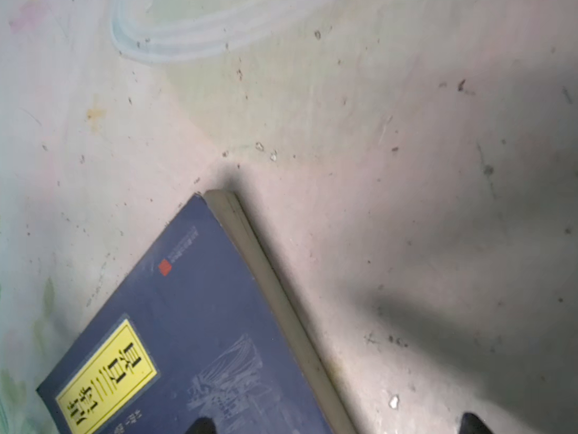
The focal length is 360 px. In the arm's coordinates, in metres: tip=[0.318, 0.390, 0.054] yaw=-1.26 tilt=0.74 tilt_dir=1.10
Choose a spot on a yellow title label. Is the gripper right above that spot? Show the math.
Yellow title label: pixel (116, 372)
Spot straight below the gripper: (383, 384)
Gap right in the image: about -0.131 m
Gap up in the image: about -0.013 m (as if seen from straight overhead; perspective puts the point's pixel above the landing spot)
Image right, in the arm's axes = (cos(yaw), sin(yaw)) = (cos(-1.26), sin(-1.26)) = (0.306, -0.952)
Image up, in the arm's axes = (-sin(yaw), cos(yaw)) = (0.952, 0.306)
Move = gap right * image right + gap up * image up = -0.131 * (0.306, -0.952) + (-0.013) * (0.952, 0.306) = (-0.052, 0.121) m
Target = tip + move = (0.318, 0.390) + (-0.052, 0.121) = (0.266, 0.511) m
Length of the move = sqrt((-0.052)^2 + 0.121^2) = 0.132 m
Lined up (within 0.02 m)? 0.132 >= 0.02, so no
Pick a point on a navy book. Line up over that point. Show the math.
Navy book: pixel (193, 346)
Spot straight below the gripper: (383, 384)
Gap right in the image: about -0.077 m
Gap up in the image: about 0.006 m
Image right, in the arm's axes = (cos(yaw), sin(yaw)) = (cos(-1.26), sin(-1.26)) = (0.306, -0.952)
Image up, in the arm's axes = (-sin(yaw), cos(yaw)) = (0.952, 0.306)
Move = gap right * image right + gap up * image up = -0.077 * (0.306, -0.952) + 0.006 * (0.952, 0.306) = (-0.018, 0.075) m
Target = tip + move = (0.318, 0.390) + (-0.018, 0.075) = (0.300, 0.465) m
Length of the move = sqrt((-0.018)^2 + 0.075^2) = 0.077 m
Lined up to begin with (within 0.02 m)? 0.077 >= 0.02, so no
